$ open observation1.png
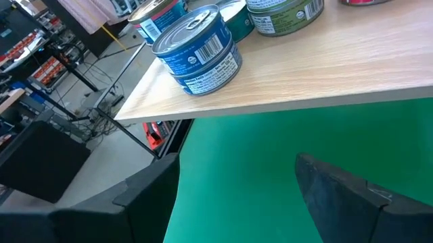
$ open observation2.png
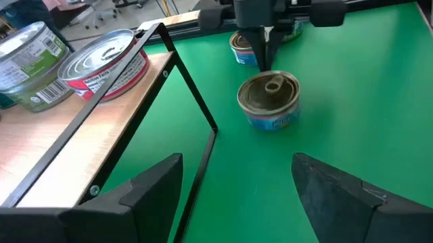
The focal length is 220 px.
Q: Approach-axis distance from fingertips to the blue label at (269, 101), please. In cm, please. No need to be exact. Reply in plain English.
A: It's 20 centimeters.
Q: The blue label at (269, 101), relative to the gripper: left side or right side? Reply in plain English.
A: My answer: right.
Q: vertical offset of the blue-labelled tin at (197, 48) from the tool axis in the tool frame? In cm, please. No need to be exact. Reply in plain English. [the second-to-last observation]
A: Should be 5 centimeters up.
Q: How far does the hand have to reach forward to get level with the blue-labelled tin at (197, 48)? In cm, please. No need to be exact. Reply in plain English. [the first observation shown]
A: 13 centimeters ahead.
